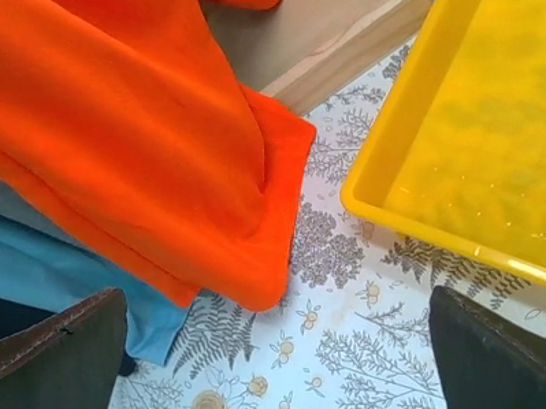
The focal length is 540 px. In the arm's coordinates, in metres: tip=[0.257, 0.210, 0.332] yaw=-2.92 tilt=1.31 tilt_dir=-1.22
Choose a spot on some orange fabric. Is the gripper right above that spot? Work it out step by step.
Orange fabric: pixel (37, 30)
Going straight down, the gripper lands at: (466, 402)
Gap right in the picture ~ -0.167 m
Gap up in the picture ~ 0.184 m
Picture right, in the arm's axes = (cos(yaw), sin(yaw)) = (cos(-2.92), sin(-2.92)) = (-0.976, -0.220)
Picture up, in the arm's axes = (-sin(yaw), cos(yaw)) = (0.220, -0.976)
Move = gap right * picture right + gap up * picture up = -0.167 * (-0.976, -0.220) + 0.184 * (0.220, -0.976) = (0.203, -0.143) m
New position = tip + move = (0.257, 0.210) + (0.203, -0.143) = (0.460, 0.067) m
Length of the move = sqrt(0.203**2 + (-0.143)**2) = 0.248 m
Lined up (within 0.02 m)? 0.248 >= 0.02, so no
